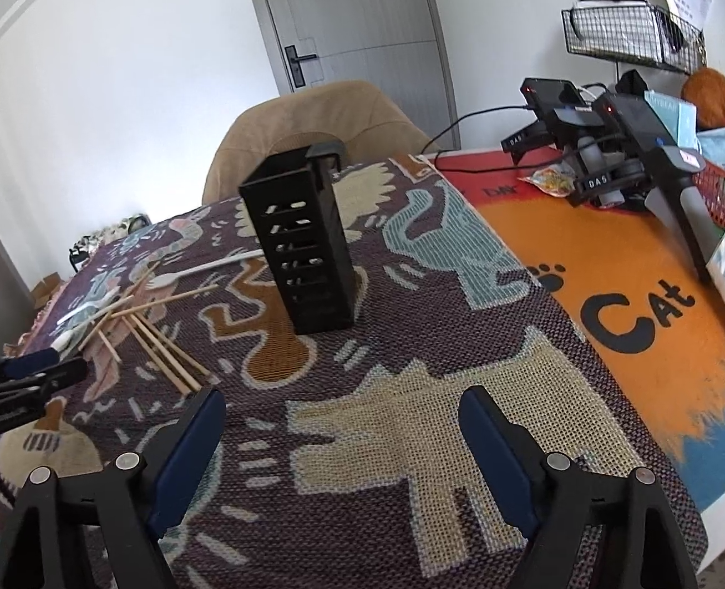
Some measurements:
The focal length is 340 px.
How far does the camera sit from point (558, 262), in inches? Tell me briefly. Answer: Point (558, 262) lies at roughly 10.8 in from the camera.
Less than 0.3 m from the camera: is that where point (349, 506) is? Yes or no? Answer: Yes
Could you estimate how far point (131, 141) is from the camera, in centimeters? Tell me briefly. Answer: Relative to the camera, point (131, 141) sits at a depth of 149.1 cm.
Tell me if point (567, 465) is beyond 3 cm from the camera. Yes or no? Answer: Yes
